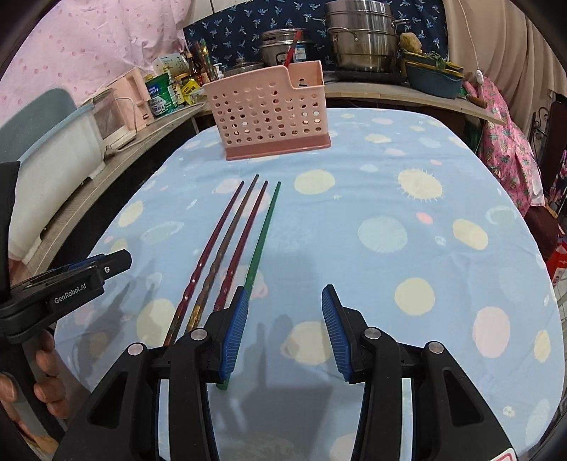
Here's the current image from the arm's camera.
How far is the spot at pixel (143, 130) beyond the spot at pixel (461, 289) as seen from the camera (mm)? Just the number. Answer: 436
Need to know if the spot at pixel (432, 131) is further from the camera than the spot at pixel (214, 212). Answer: yep
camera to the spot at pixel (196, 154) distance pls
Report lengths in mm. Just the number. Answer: 423
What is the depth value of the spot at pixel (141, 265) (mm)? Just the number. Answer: 229
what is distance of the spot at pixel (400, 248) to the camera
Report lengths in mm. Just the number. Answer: 182
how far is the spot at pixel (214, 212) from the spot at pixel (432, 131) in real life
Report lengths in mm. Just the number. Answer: 448
